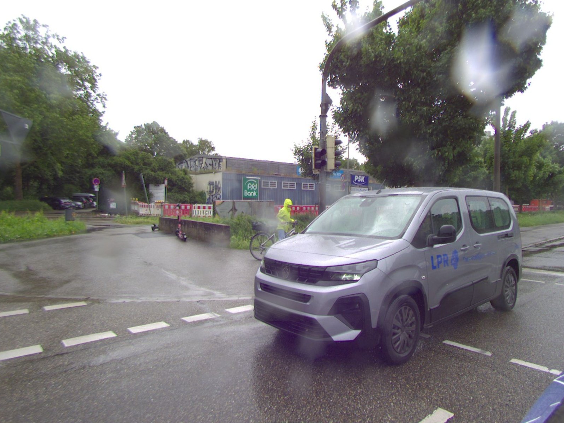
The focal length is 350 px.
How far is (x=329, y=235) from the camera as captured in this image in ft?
13.4

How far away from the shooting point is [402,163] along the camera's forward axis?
14839mm

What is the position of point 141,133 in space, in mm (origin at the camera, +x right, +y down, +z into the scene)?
(-25700, -13803, 64169)

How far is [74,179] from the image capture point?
51.3 meters

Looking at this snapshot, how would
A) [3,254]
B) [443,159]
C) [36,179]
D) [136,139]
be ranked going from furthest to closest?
[136,139] → [36,179] → [443,159] → [3,254]

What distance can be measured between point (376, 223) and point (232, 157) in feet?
113

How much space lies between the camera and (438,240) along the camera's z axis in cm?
394

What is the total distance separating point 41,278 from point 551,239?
18517 millimetres

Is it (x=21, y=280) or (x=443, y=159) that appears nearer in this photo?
(x=21, y=280)

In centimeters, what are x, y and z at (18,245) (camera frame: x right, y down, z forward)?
(-795, 97, 1061)

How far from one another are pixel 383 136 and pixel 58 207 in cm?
4062

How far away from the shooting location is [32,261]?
8.50 meters

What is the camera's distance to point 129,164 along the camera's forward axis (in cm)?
3189

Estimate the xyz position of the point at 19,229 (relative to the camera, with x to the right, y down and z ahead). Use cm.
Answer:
(-918, 60, 1230)

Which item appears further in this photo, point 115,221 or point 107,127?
point 107,127

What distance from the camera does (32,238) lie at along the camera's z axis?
40.3ft

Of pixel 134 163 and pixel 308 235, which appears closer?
pixel 308 235

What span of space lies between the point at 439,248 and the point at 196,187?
3768 cm

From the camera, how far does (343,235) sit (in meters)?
3.98

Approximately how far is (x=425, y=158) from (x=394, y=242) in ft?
39.4

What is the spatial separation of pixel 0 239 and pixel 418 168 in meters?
15.4

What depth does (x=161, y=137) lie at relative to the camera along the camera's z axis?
201 ft

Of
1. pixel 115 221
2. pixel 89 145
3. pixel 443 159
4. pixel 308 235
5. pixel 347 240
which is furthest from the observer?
pixel 89 145
